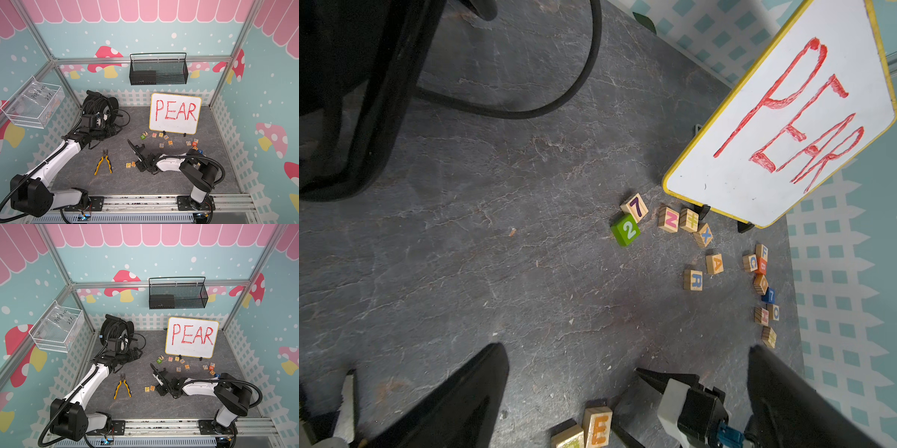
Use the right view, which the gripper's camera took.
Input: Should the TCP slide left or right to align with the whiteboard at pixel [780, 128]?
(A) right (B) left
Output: A
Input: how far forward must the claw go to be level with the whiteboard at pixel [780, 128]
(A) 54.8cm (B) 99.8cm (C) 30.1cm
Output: C
